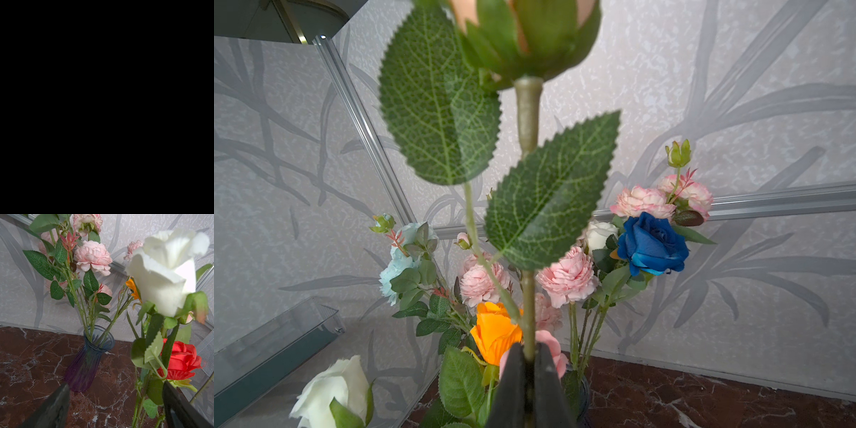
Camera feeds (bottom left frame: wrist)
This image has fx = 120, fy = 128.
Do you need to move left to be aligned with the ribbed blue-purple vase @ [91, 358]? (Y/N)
Y

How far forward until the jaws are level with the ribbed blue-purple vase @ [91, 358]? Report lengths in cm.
approx. 21.8 centimeters

